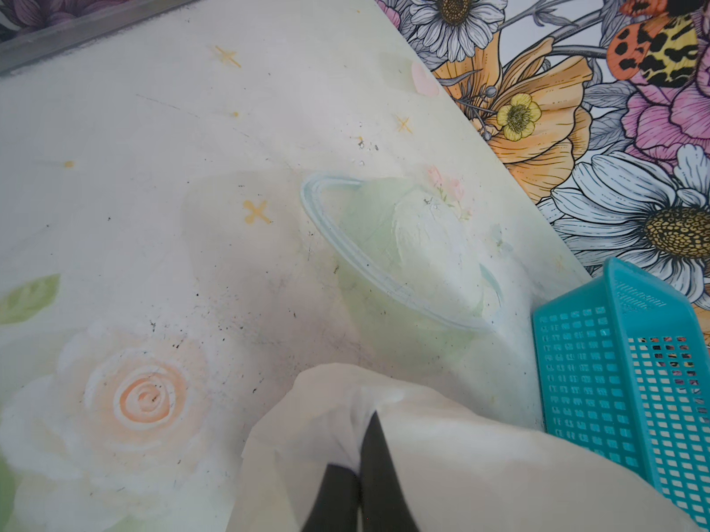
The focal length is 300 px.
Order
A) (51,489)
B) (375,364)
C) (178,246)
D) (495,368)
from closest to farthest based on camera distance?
(51,489), (178,246), (375,364), (495,368)

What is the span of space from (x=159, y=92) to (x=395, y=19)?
36.0 cm

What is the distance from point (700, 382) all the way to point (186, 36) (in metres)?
0.697

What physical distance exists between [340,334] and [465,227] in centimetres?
21.8

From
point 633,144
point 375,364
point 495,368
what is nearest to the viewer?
point 375,364

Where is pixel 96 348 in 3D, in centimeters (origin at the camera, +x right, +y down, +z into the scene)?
(-14.6, 4.4, 17.4)

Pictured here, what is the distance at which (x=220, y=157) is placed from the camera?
235 mm

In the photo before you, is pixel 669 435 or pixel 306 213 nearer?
pixel 306 213

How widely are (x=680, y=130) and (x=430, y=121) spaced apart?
0.302 metres

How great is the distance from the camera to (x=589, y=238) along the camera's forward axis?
504mm

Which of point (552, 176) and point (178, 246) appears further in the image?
point (552, 176)

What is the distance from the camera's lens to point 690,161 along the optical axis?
1.208 feet

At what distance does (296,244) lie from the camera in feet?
0.820

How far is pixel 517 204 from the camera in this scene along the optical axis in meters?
0.450

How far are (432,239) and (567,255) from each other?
0.314m

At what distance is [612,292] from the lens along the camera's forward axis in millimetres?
290

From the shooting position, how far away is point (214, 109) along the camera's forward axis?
0.796 ft

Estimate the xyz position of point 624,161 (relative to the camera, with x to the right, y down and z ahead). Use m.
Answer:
(0.375, -0.136, 0.404)

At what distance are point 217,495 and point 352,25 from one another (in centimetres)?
44.6

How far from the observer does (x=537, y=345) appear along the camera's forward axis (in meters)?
0.375

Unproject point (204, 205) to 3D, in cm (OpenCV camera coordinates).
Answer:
(-11.1, -4.2, 22.1)

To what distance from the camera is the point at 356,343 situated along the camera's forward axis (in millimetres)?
256

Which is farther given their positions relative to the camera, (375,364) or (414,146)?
(414,146)
